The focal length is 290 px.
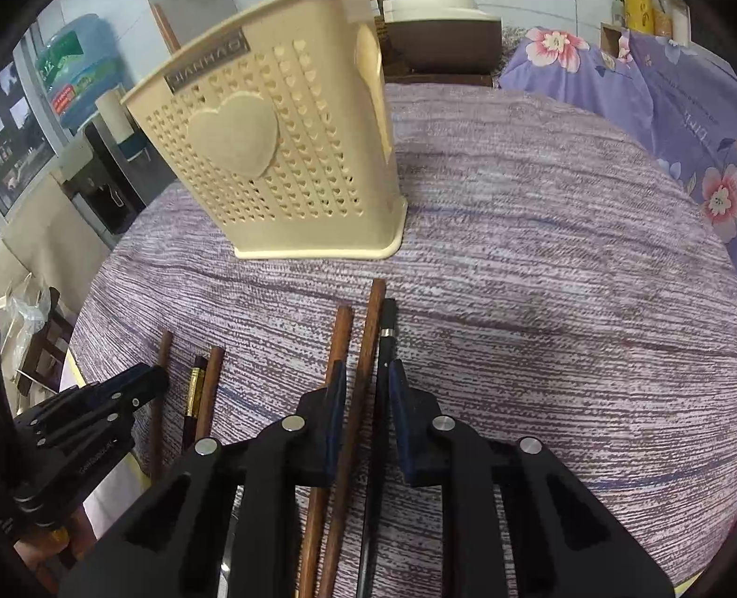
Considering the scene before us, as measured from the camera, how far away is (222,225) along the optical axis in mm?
185

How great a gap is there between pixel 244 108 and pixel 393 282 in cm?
12.3

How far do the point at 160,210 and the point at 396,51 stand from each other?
21.17 inches

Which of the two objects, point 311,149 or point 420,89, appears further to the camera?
point 420,89

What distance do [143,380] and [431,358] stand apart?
17.3 centimetres

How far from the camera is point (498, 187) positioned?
194mm

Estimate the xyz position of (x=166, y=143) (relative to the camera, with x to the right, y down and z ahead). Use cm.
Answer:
(-11.8, -9.0, 11.8)

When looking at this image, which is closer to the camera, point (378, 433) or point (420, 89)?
point (378, 433)

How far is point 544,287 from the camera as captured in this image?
5.58 inches

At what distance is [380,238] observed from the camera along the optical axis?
0.558ft

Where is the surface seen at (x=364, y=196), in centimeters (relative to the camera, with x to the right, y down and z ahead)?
(-0.2, -5.3, 14.2)

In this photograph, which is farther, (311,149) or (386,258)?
(386,258)

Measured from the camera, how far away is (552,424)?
10.3 cm

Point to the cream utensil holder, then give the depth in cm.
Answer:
[291,157], 12.5 cm

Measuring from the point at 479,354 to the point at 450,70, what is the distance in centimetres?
55.9

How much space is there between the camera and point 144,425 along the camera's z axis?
14.4 centimetres

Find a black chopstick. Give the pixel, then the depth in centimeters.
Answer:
[387, 331], 14.4 centimeters

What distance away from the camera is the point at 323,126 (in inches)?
4.24

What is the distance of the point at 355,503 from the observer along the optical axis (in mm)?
105
